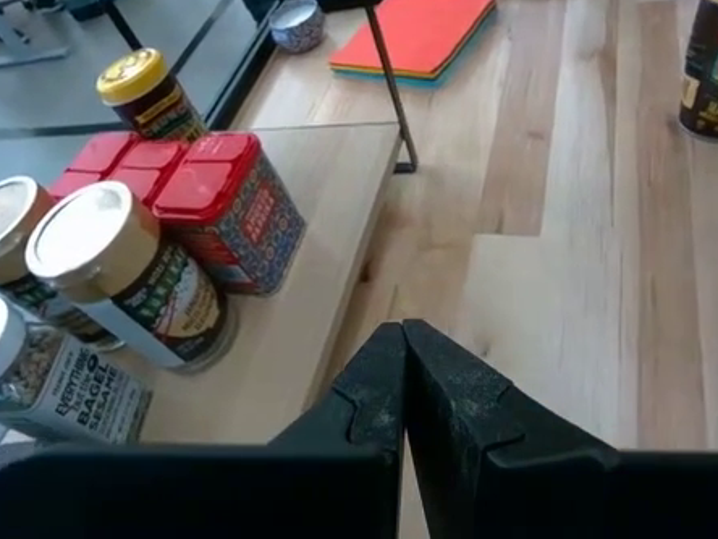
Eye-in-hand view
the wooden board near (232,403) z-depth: 29.3 cm.
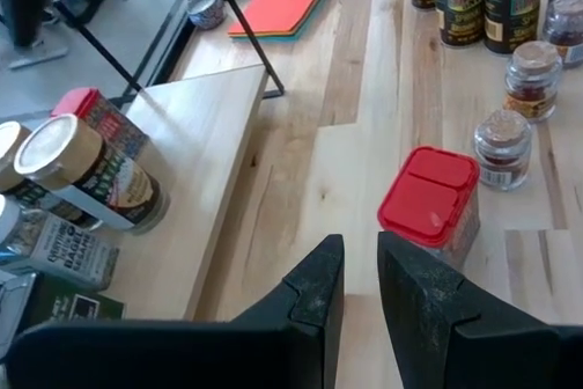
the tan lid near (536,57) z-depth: 29.0 cm.
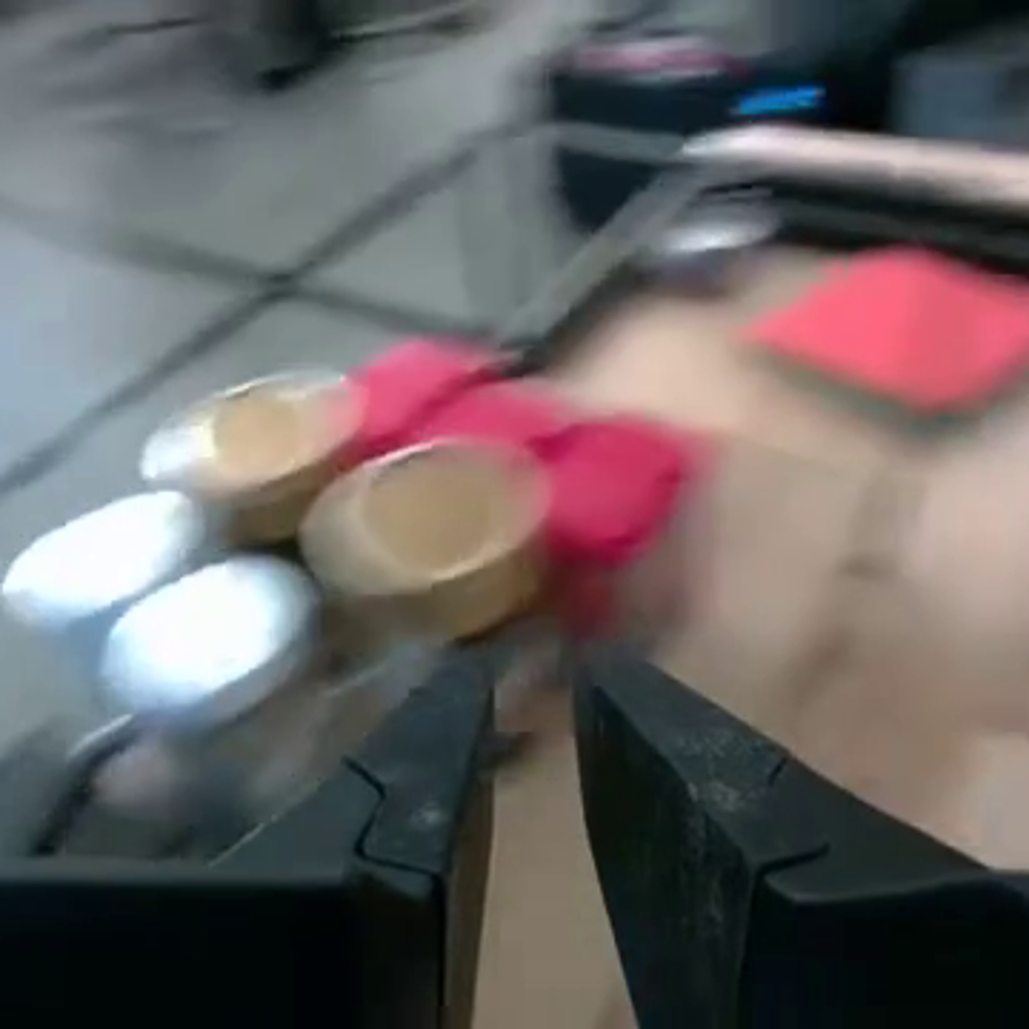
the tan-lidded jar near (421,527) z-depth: 25.9 cm.
